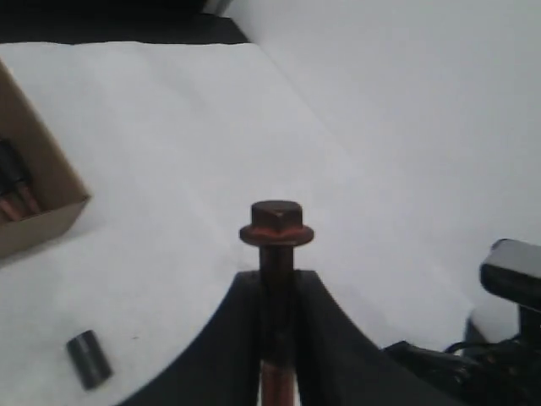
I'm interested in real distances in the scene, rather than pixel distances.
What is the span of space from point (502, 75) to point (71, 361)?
1.908 ft

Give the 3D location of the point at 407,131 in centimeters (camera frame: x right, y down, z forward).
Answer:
(21.1, -8.3, 64.7)

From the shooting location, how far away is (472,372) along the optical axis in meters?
0.223

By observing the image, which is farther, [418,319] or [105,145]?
[418,319]

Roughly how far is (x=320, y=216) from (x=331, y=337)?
0.507m

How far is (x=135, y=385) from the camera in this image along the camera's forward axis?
0.301m

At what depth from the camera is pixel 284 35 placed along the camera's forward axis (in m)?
0.734

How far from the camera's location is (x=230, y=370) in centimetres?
7.0

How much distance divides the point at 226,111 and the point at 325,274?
26.6 centimetres

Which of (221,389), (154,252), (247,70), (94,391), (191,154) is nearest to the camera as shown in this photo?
(221,389)

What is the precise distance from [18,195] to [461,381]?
324mm

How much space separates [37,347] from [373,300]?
0.390m

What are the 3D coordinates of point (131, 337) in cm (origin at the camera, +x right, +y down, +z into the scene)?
(-10.7, 11.6, 32.2)

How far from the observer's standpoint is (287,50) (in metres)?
0.736

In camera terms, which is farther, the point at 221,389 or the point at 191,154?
the point at 191,154

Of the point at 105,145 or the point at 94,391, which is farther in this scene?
the point at 105,145

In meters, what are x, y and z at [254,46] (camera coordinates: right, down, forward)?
(-0.031, -0.263, 0.794)

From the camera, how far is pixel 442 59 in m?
0.595

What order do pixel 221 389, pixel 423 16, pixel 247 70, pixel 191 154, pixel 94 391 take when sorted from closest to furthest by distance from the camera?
pixel 221 389, pixel 94 391, pixel 191 154, pixel 423 16, pixel 247 70

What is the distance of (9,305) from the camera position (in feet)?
0.922

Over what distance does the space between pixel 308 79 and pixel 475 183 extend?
0.315 m

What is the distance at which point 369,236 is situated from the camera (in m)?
0.631

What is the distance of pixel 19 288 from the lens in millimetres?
292
